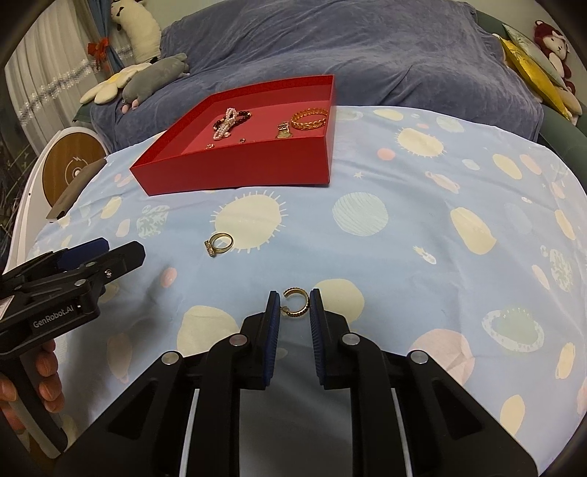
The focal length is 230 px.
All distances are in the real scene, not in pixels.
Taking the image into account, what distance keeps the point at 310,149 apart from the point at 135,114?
3.715ft

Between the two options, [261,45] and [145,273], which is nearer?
[145,273]

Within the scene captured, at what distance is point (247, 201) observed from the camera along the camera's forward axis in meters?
0.205

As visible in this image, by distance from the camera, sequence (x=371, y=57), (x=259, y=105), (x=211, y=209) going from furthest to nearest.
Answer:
(x=371, y=57) > (x=259, y=105) > (x=211, y=209)

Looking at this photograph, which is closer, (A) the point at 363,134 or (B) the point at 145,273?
(B) the point at 145,273

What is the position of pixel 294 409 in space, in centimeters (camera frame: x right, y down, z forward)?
(0.0, 9.5, 10.0)

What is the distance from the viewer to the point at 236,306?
14.6 cm

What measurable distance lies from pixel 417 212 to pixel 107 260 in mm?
231

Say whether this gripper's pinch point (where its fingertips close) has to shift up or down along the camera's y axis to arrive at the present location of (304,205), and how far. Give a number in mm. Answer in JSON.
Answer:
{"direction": "up", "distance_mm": 65}

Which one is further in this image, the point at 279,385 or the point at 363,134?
the point at 363,134

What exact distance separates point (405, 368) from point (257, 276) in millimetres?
118

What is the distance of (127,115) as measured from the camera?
0.807 metres

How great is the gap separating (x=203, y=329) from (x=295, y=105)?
14.09 inches

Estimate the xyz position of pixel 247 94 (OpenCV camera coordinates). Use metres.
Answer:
(-0.083, -0.261, 0.345)

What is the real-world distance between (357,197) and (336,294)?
9.1cm

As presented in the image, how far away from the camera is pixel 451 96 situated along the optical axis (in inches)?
20.32

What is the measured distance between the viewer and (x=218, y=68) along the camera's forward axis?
2.826 ft

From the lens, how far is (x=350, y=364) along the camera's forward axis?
6.7 centimetres

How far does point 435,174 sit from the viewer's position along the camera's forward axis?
19.2 cm

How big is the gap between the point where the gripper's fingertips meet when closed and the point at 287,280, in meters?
0.025

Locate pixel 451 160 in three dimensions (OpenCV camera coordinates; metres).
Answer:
(0.183, -0.090, 0.203)

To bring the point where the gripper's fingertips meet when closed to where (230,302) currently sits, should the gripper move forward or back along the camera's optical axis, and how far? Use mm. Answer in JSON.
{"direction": "forward", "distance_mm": 19}

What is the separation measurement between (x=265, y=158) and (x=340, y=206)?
0.251 feet

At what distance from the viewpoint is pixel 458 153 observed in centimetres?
21.0

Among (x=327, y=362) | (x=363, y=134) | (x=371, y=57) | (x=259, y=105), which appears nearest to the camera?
(x=327, y=362)

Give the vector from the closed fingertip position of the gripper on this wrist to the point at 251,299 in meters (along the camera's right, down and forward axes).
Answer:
(-0.030, 0.005, 0.019)

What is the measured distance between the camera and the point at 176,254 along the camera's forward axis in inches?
7.21
